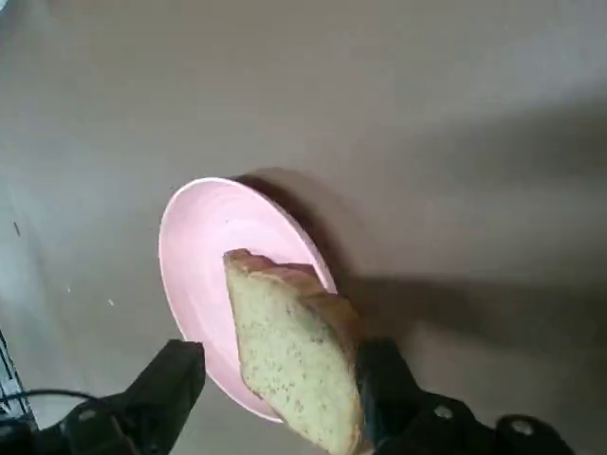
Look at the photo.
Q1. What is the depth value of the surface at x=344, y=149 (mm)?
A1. approximately 214mm

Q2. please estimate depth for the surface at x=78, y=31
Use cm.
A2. approximately 37cm

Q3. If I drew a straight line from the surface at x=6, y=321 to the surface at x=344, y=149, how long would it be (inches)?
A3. approximately 54in

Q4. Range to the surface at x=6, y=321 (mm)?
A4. approximately 1128mm

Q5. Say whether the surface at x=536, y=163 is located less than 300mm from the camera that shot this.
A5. yep

